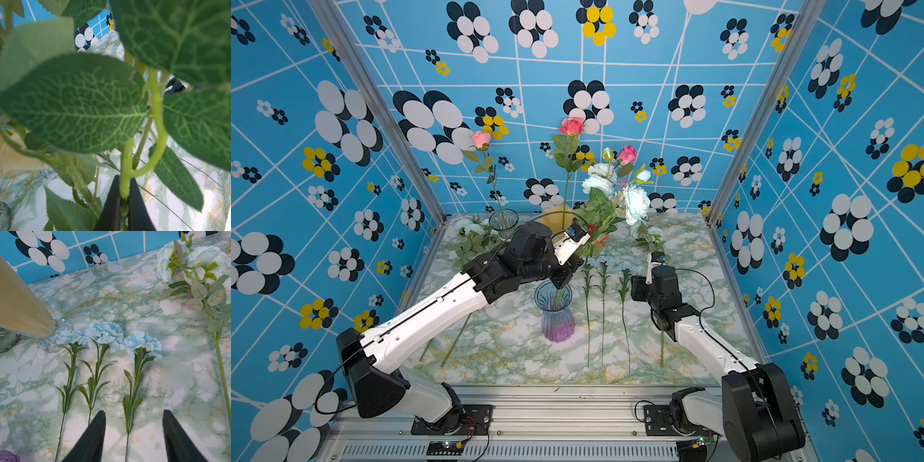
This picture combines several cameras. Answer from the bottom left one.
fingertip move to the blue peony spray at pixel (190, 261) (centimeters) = right: 11.7, up: 11.1, forward: 23.9
